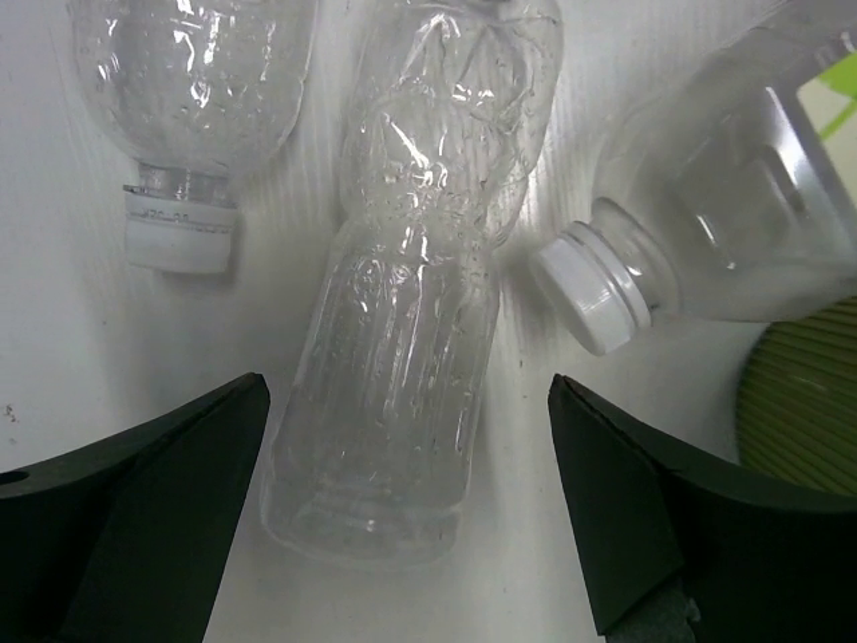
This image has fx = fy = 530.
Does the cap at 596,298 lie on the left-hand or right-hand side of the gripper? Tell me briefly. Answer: Confirmed: right.
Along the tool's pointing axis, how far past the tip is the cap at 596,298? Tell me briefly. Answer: 2.1 centimetres in the pointing direction.
